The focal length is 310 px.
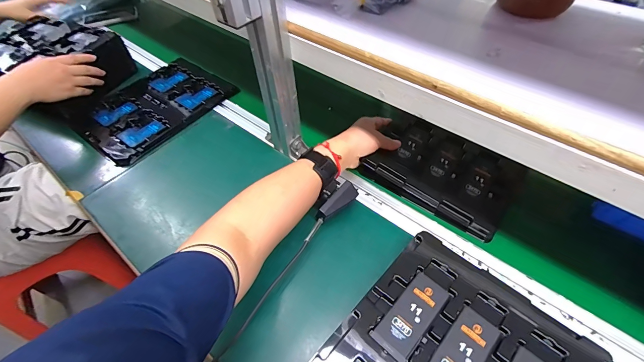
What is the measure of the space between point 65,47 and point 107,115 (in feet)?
0.631

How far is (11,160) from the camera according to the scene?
773 mm

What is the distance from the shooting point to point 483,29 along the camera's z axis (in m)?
0.448

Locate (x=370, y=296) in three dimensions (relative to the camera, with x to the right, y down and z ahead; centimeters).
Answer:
(5.9, 13.9, 37.8)

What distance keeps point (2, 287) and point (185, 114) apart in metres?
0.590

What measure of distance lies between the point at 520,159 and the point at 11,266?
3.251 ft

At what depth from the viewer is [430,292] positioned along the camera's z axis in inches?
14.70

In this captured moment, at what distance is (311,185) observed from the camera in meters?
0.441

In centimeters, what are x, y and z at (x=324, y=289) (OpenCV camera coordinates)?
(0.3, 16.2, 46.8)

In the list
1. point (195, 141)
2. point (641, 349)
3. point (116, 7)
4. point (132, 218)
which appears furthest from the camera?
point (116, 7)

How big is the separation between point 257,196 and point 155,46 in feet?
2.650

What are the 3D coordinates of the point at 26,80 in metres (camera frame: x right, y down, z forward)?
(-0.511, -0.174, 0.544)

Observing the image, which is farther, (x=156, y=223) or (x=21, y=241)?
(x=21, y=241)

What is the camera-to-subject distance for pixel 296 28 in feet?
1.390

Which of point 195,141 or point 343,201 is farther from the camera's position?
point 195,141

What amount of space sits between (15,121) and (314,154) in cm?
55.0

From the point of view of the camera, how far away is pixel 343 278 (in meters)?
0.473

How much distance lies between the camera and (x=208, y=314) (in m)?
0.259

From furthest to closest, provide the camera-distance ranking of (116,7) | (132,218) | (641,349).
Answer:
1. (116,7)
2. (132,218)
3. (641,349)

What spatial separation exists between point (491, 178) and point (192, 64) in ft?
2.270

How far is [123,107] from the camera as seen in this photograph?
2.202 ft

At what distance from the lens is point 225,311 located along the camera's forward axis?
289 millimetres
